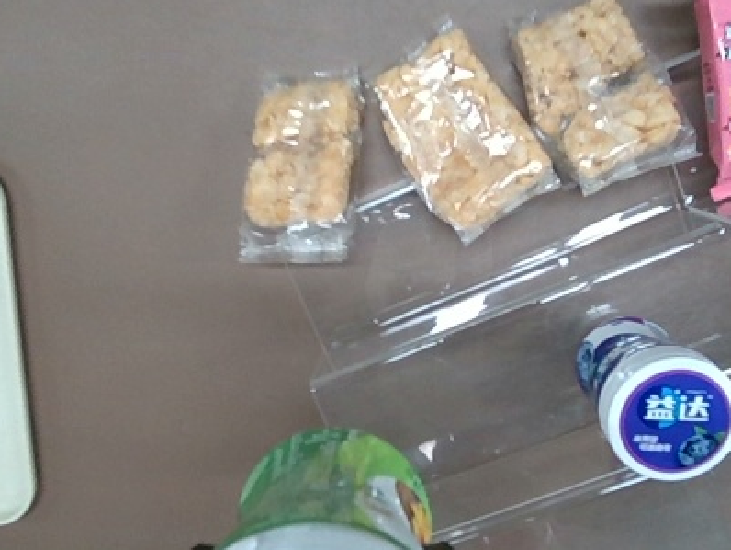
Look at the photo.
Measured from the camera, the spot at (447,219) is 40.9 cm away.
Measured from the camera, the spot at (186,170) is 46.4 cm away.
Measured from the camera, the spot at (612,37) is 39.4 cm away.
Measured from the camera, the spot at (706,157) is 41.9 cm away.
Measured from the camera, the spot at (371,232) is 45.6 cm away.
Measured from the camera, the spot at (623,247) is 43.3 cm away.
